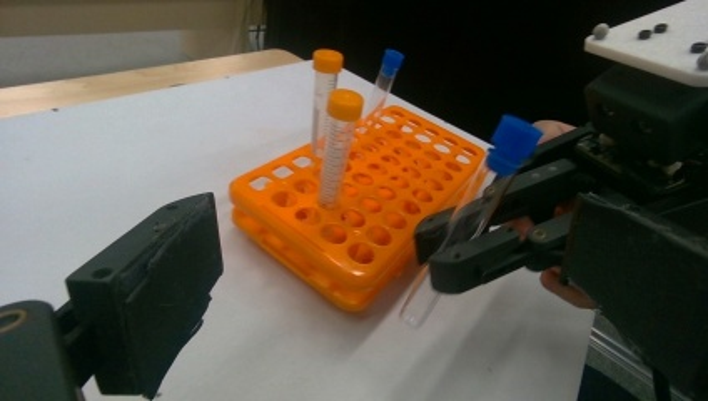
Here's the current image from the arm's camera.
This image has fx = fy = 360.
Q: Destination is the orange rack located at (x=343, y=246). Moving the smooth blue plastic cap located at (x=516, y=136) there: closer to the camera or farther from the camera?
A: Farther
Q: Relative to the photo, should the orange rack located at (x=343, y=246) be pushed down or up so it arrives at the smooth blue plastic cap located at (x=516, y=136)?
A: Up
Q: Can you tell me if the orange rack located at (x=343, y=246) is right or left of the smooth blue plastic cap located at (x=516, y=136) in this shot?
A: Left
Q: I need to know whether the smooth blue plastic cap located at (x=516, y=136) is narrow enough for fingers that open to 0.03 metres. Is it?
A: Yep
